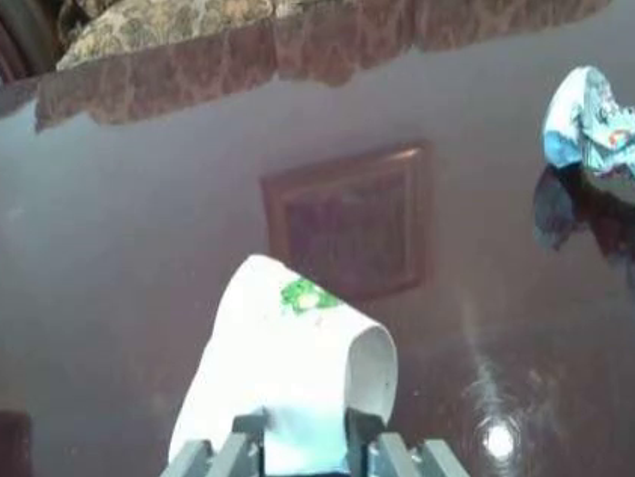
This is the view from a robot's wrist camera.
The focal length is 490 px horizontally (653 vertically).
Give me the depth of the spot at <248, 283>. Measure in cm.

24.5cm

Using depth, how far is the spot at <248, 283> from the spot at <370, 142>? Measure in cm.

25.9cm

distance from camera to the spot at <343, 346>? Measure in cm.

20.7cm

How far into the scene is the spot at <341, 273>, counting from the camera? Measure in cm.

34.5cm

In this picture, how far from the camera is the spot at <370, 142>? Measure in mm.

475mm

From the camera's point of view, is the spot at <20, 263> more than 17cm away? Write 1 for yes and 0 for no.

1

